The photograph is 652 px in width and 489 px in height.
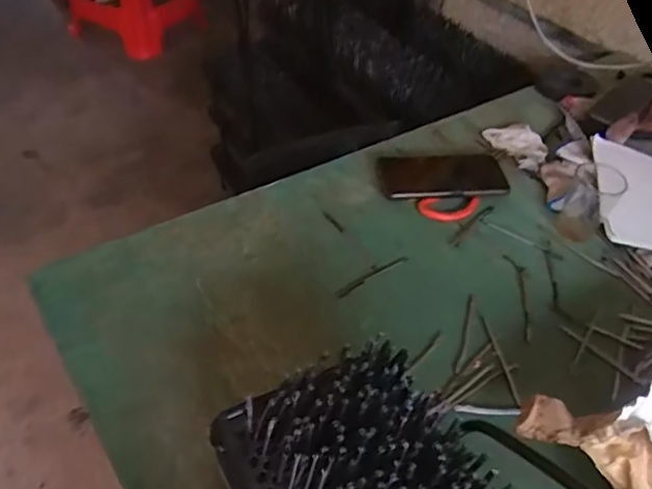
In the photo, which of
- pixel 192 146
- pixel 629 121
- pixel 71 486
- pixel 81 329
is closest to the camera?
pixel 81 329

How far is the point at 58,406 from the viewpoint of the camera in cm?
112.8

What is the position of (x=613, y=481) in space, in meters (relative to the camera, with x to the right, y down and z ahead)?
(0.223, 0.184, 0.447)

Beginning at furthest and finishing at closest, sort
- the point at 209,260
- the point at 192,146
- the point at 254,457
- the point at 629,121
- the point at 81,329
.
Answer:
the point at 192,146 > the point at 629,121 > the point at 209,260 > the point at 81,329 > the point at 254,457

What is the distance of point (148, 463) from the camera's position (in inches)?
17.94

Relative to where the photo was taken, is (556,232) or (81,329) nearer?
(81,329)

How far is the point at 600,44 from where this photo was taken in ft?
3.762

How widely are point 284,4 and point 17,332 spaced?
0.914m

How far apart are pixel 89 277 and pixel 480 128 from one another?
0.595 metres

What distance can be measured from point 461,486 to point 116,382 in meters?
0.307

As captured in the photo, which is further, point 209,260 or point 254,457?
point 209,260

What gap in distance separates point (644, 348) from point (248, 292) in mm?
412

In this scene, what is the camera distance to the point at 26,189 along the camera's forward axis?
149.5 cm

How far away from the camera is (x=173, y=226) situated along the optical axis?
25.77 inches

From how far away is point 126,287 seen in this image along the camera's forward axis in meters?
0.589

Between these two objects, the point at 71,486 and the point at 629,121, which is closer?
the point at 629,121

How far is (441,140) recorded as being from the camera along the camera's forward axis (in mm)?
835

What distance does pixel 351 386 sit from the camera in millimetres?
390

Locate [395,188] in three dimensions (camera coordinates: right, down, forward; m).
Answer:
(0.088, -0.072, 0.733)

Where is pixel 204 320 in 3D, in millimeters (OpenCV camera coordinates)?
(-118, 74, 563)

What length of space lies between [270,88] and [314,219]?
87.2cm

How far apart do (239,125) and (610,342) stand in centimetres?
117.0

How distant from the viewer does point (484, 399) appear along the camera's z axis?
0.535m
